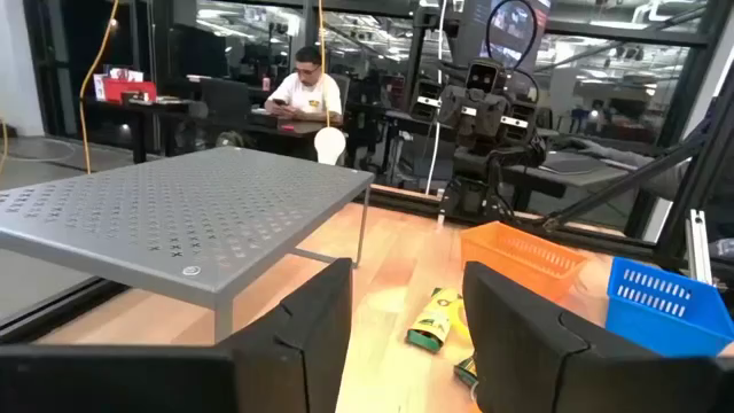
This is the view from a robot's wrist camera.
How far away does the spot at (668,289) sit from the point where this was shot?

That's 0.49 metres.

Camera distance of the spot at (117,56)?

Estimated at 3.28 metres.

Based on this photo, what's the distance between the spot at (668,289) and the spot at (55,87)?

Estimated: 4.68 metres.

How much distance separates the camera from the spot at (362,65)?

It's 2.78 metres away.

